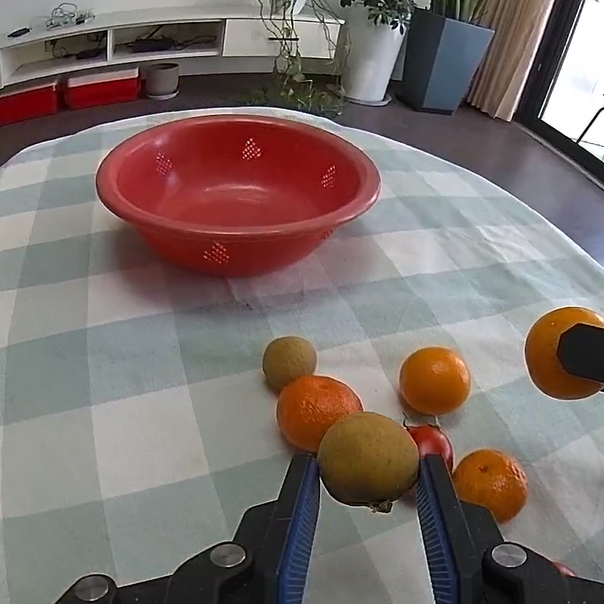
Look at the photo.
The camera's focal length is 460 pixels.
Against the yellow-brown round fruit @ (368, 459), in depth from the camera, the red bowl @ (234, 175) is farther.
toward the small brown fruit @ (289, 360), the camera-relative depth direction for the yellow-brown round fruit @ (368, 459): farther
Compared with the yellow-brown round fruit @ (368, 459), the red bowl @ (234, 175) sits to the left in the photo.
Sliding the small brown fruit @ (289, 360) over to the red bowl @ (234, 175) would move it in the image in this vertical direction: up.
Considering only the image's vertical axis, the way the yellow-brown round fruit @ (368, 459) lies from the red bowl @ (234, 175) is down.
